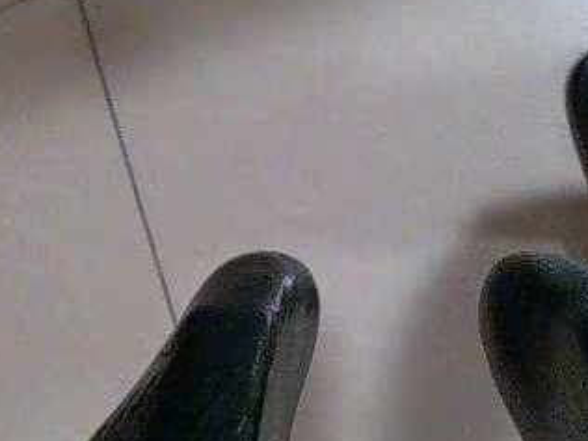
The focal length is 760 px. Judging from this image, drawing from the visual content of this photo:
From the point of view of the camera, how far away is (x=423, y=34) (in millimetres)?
570

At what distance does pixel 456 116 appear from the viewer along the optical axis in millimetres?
571

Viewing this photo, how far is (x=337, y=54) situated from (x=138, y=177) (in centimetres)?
19.9

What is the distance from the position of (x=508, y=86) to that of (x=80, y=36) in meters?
0.347

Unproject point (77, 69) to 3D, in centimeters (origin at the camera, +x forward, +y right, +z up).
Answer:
(64.1, -18.0, 12.5)

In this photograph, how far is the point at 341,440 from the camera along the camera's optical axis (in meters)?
0.636

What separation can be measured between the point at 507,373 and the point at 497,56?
50.1 cm

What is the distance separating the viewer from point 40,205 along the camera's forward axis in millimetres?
688

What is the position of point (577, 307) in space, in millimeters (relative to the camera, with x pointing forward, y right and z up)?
(77, 29, -9)

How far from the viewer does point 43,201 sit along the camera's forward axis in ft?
2.250

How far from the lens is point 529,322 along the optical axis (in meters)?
0.086

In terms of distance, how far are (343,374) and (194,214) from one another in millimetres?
182

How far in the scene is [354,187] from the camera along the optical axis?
0.599 meters

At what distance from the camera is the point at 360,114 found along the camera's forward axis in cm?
59.1

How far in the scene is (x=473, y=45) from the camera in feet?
1.845

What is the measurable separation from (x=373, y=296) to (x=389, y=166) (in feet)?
0.347

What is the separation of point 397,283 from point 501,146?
135mm

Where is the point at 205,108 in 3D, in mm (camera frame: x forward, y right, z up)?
(621, -71, 91)
